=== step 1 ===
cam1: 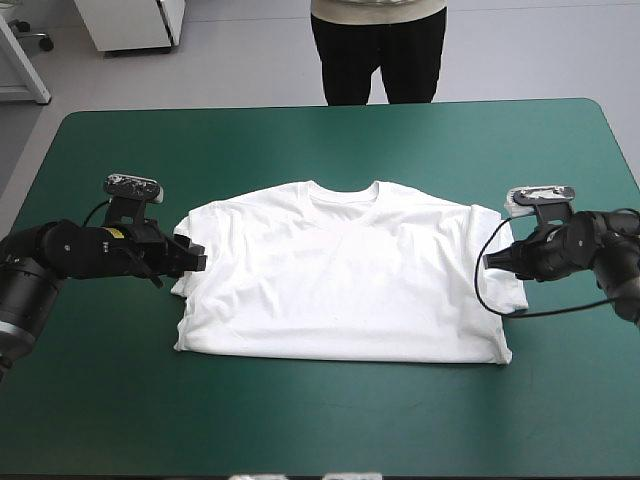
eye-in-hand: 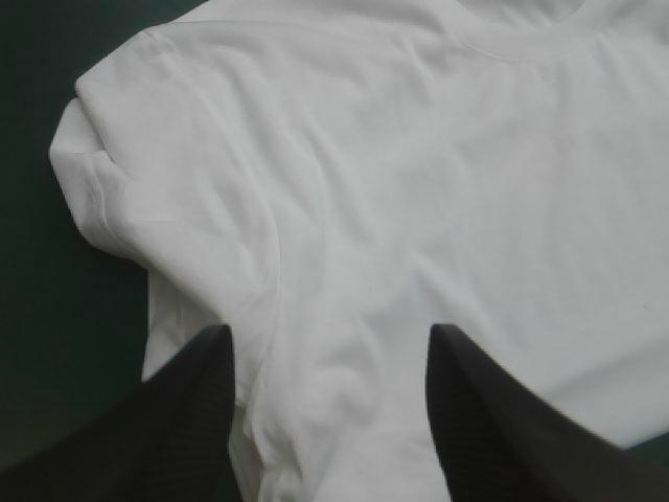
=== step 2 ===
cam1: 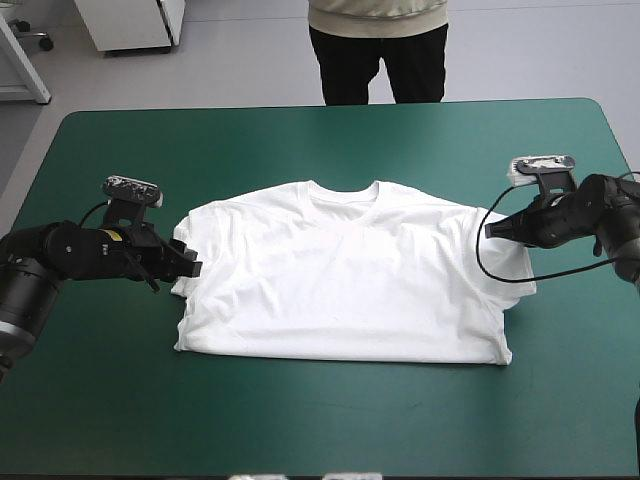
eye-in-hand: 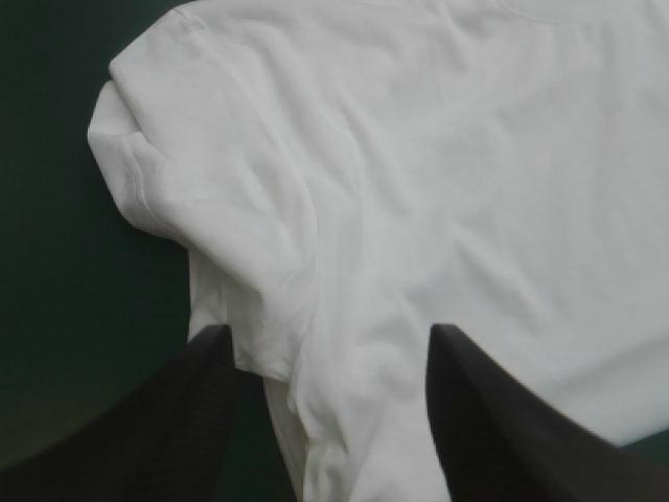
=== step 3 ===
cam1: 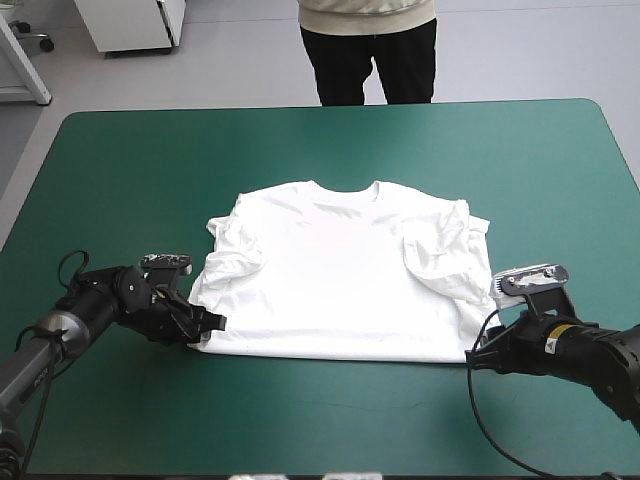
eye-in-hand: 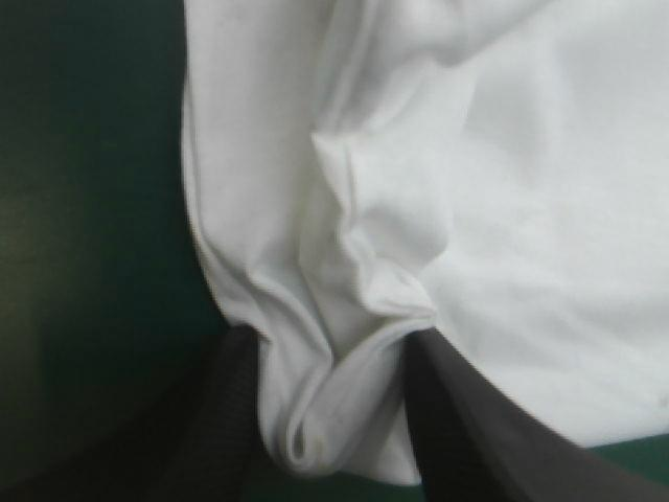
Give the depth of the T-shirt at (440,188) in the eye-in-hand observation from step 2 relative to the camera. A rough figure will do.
0.29 m
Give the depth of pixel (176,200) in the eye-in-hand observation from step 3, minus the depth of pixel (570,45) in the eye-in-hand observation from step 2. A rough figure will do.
-0.21 m
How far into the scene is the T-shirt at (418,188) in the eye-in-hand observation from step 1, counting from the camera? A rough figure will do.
0.30 m
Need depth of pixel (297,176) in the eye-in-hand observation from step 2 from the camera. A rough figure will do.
0.27 m
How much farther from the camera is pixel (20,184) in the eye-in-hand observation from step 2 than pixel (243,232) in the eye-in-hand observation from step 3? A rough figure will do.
0.17 m
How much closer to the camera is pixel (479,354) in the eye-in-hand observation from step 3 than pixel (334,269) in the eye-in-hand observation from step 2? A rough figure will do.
0.13 m
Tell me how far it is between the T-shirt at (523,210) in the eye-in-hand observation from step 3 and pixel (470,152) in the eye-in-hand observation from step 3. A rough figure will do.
0.02 m
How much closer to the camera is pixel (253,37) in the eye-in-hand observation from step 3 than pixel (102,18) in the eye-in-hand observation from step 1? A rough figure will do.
0.20 m
